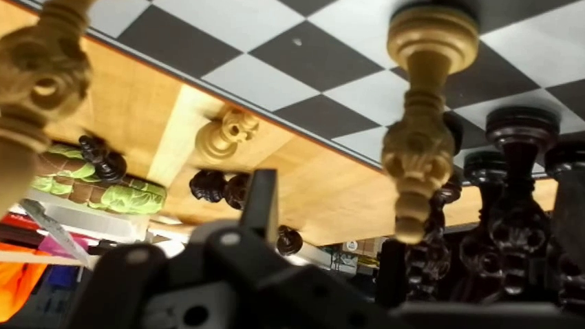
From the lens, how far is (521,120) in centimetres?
19.1

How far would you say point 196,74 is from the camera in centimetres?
22.7

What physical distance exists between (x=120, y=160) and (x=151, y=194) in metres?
0.103

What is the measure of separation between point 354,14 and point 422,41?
26mm

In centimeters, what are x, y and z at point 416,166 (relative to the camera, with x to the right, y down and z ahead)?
(3.3, 0.1, 13.4)

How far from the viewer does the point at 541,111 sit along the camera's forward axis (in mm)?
190

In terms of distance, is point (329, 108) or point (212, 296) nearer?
point (212, 296)

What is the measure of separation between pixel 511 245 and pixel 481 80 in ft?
0.203

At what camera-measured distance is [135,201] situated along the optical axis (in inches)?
22.54

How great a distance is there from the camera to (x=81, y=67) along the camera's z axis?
0.137 metres

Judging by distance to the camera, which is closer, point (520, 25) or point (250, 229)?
point (250, 229)

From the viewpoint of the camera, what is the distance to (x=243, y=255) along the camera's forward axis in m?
0.109

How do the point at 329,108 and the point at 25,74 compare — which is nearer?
the point at 25,74

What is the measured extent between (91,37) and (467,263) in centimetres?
19.5

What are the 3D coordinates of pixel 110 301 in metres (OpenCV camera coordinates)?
(-0.033, 0.025, 0.096)

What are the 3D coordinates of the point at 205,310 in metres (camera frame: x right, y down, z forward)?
(-0.019, 0.032, 0.116)

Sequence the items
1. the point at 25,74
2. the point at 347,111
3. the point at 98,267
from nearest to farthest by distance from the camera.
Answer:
the point at 98,267 < the point at 25,74 < the point at 347,111

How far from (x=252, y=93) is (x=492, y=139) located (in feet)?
0.354

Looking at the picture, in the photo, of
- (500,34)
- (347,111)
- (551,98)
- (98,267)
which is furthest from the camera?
(347,111)

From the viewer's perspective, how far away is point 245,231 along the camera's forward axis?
11.9cm

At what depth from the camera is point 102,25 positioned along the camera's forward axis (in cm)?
20.1

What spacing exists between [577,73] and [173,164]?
14.78 inches

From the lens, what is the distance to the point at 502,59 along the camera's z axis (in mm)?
164
